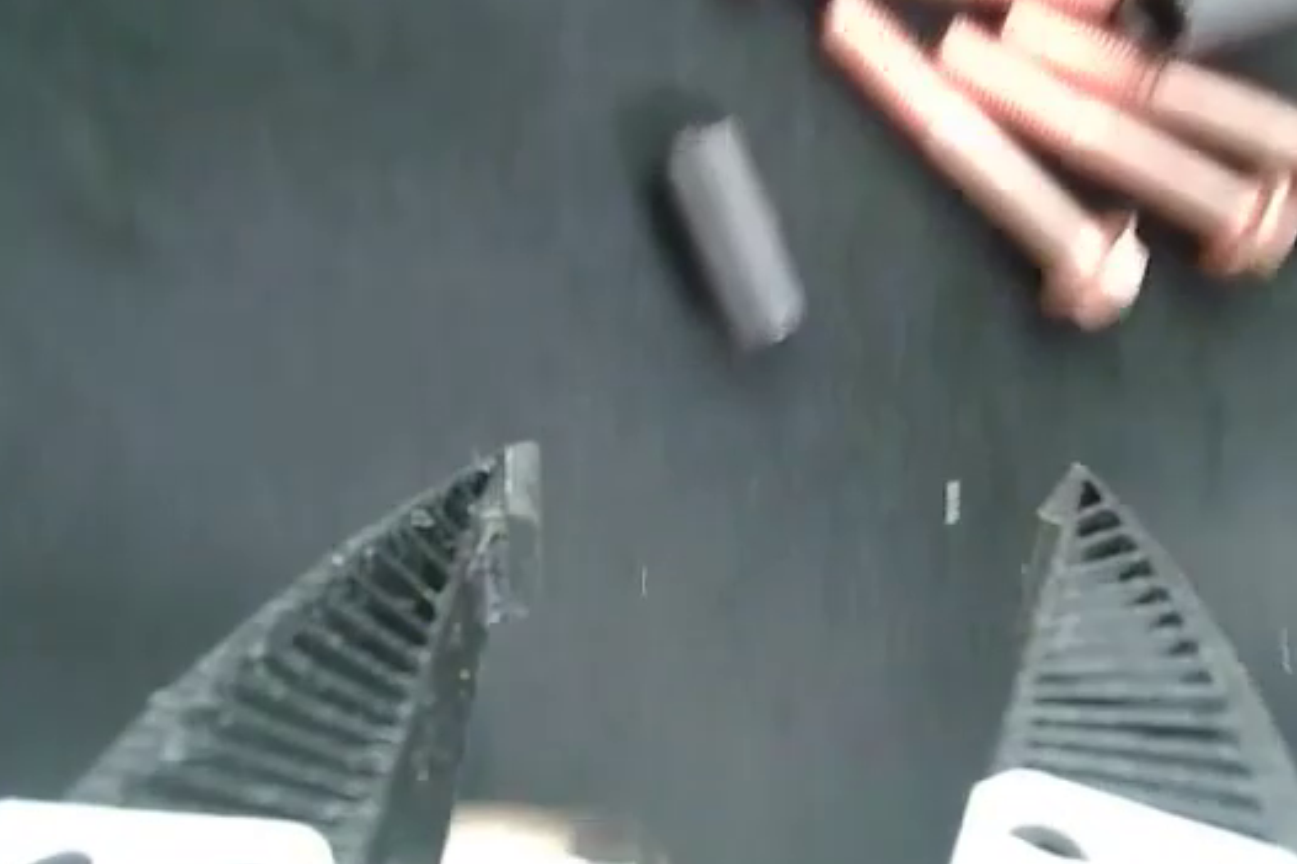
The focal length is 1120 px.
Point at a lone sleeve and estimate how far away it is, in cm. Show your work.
Position in the image: (734, 232)
Opposite edges: (692, 126), (779, 343)
Size in pixels = sqrt((779 - 692)**2 + (343 - 126)**2) = 234 px
Physical size ~ 4.1 cm
Distance from the camera = focal length * physical size / size in pixels = 1120 * 4.1 / 234 = 19.6 cm
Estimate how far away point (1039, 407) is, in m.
0.210
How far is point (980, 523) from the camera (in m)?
0.215
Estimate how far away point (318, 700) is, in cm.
9.0
